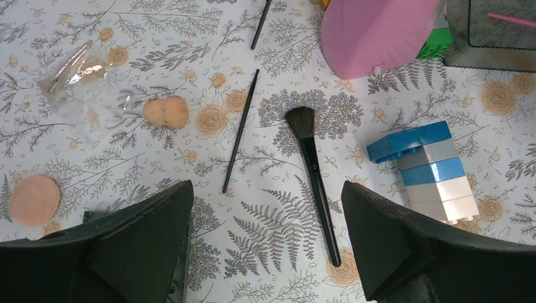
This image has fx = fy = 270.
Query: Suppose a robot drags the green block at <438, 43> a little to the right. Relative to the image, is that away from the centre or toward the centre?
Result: away from the centre
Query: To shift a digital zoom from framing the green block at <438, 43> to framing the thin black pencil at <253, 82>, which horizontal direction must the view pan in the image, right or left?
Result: left
